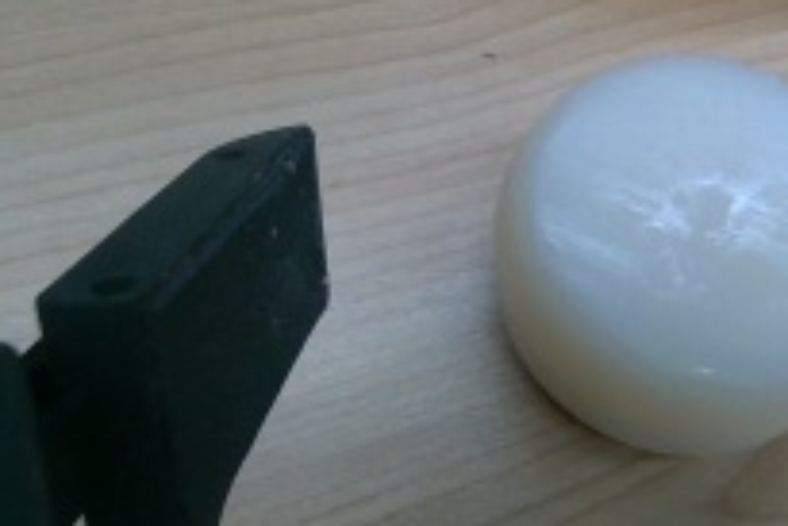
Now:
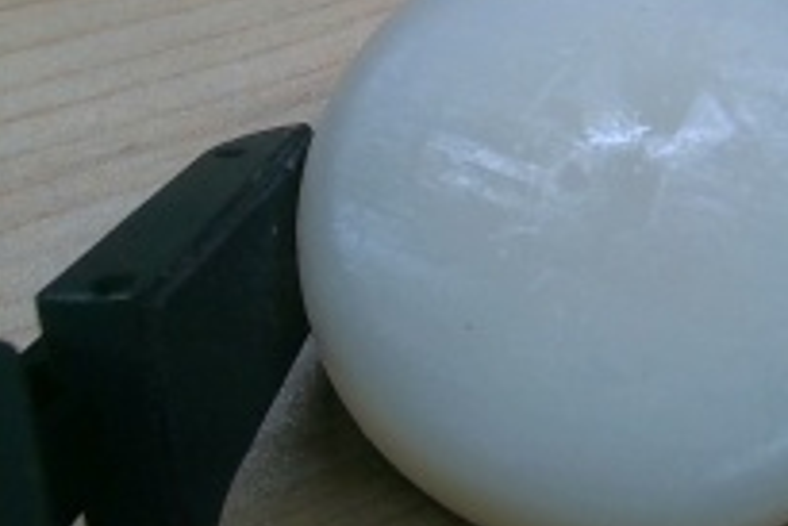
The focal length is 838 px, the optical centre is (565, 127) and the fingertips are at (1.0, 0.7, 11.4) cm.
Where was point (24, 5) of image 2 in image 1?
[254, 81]
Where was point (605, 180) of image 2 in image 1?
[698, 201]
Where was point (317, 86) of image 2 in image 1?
[464, 150]
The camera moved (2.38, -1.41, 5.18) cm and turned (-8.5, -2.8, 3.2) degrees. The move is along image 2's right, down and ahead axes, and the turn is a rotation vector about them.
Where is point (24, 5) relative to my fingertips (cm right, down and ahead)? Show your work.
Same point in image 1: (254, 81)
Lens distortion: small
With the camera's turn undone = (254, 81) rotated by (8.5, 2.8, -3.2) degrees = (289, -27)
Shift in x = 289 - 24 = 265 px
Pixels from centre = 289 - 565 = -276 px
Depth = (focal length · move right - pixels from centre · move ahead) / shift = (838 · 2.38 - (-276) · 5.18) / 265 = (1994.44 - (-1429.68)) / 265 = 3424.12 / 265 = 12.9 cm
Right of the camera = (x - centre x) · depth / focal length = (24 - 565) · 12.9 / 838 = -8.3 cm
Down from the camera = (y - centre y) · depth / focal length = (5 - 127) · 12.9 / 838 = -1.9 cm
From the fingertips = (right, down, depth) - fingertips = (-8.3, -1.9, 12.9) - (1.0, 0.7, 11.4) = (-9.3, -2.6, 1.5) cm
Between the fingers? no
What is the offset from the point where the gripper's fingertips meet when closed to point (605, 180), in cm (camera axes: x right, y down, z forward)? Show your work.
Same point in image 1: (698, 201)
Lens distortion: small
With the camera's turn undone = (698, 201) rotated by (8.5, 2.8, -3.2) degrees = (741, 68)
Shift in x = 741 - 605 = 136 px
Pixels from centre = 741 - 565 = 176 px
Depth = (focal length · move right - pixels from centre · move ahead) / shift = (838 · 2.38 - 176 · 5.18) / 136 = (1994.44 - 911.68) / 136 = 1082.76 / 136 = 8.0 cm
Right of the camera = (x - centre x) · depth / focal length = (605 - 565) · 8.0 / 838 = 0.4 cm
Down from the camera = (y - centre y) · depth / focal length = (180 - 127) · 8.0 / 838 = 0.5 cm
From the fingertips = (right, down, depth) - fingertips = (0.4, 0.5, 8.0) - (1.0, 0.7, 11.4) = (-0.6, -0.2, -3.4) cm
Between the fingers? maybe
